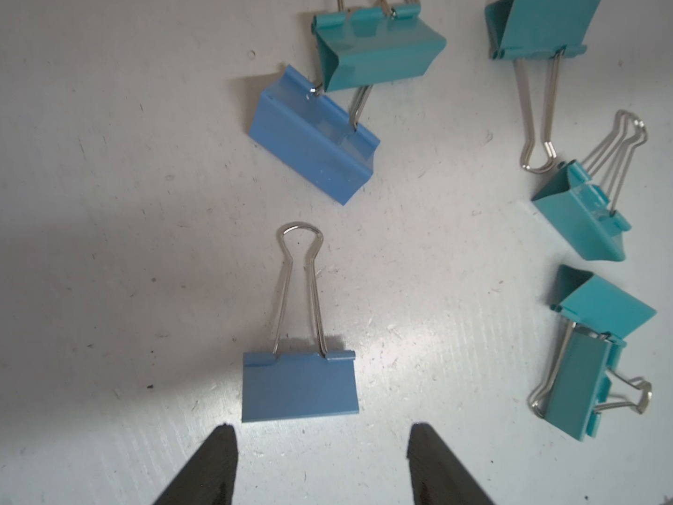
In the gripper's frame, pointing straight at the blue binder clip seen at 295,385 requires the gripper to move down.
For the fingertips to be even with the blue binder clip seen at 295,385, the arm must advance 0.037 meters.
